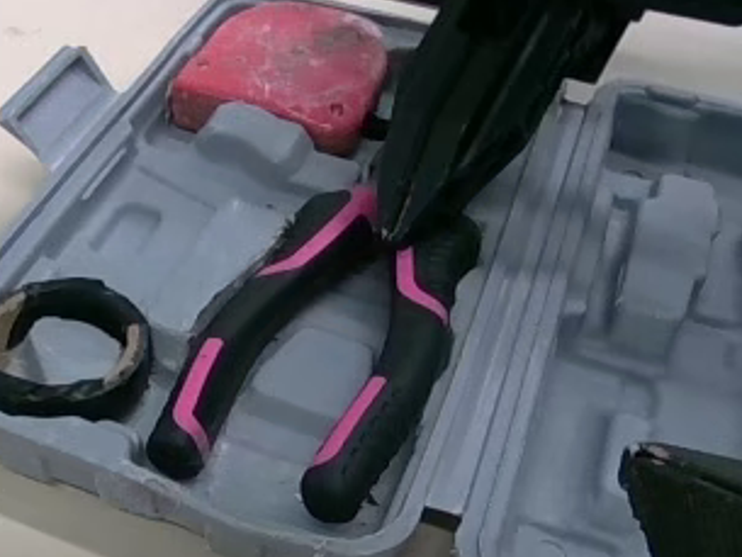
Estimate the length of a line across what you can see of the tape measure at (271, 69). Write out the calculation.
True size ≈ 6.0 cm
Edges: (192, 56), (381, 88)
Size in the image = sqrt((381 - 192)^2 + (88 - 56)^2) = 192 px
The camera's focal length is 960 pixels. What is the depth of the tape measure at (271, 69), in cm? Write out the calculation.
Distance = focal length * true size / size in the image = 960 * 6.0 / 192 = 30.0 cm
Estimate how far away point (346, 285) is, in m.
0.251
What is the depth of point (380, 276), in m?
0.253
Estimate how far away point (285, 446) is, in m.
0.218
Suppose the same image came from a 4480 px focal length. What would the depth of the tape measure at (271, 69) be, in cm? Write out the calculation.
Distance = focal length * true size / size in the image = 4480 * 6.0 / 192 = 140.0 cm
